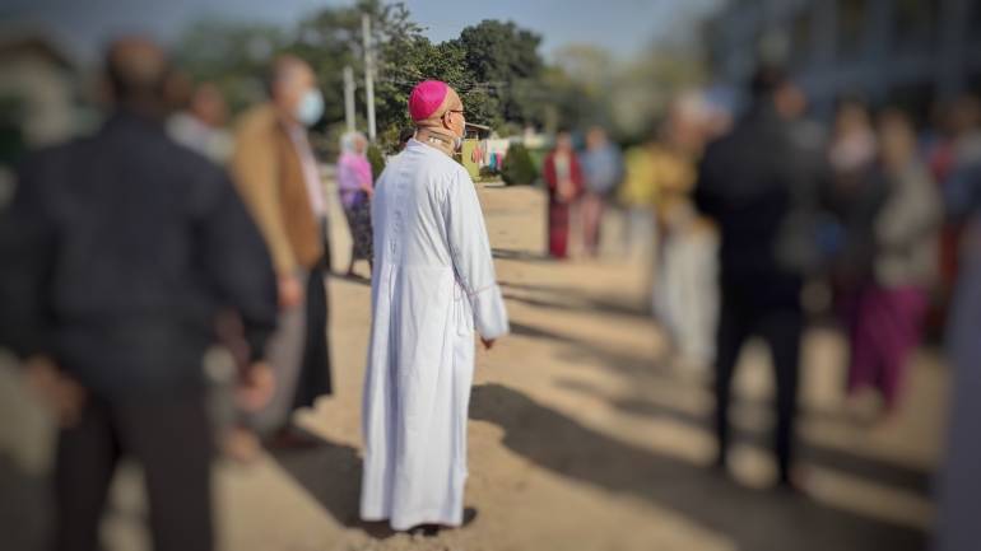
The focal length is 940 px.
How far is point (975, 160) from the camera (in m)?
2.869
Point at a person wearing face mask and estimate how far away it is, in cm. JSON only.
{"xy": [426, 321], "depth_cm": 397.3}
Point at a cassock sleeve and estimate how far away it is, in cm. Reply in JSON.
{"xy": [474, 257], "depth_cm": 369.4}
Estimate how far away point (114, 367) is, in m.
2.848
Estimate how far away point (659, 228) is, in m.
3.148
